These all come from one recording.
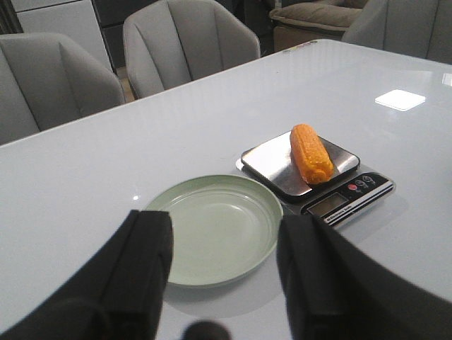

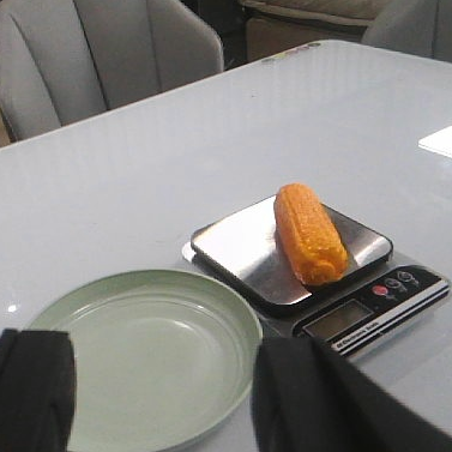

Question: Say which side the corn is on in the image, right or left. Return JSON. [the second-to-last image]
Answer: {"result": "right"}

